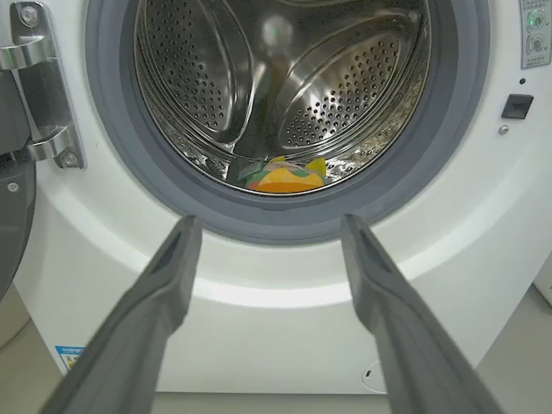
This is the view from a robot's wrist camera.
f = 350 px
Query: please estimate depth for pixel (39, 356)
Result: Somewhere near 60.8 cm.
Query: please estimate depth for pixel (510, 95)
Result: Somewhere near 30.5 cm.
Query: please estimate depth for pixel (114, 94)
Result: Somewhere near 30.2 cm.
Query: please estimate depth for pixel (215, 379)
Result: Somewhere near 51.5 cm.
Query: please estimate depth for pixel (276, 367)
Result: Somewhere near 49.9 cm.
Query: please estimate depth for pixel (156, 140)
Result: Somewhere near 38.3 cm.
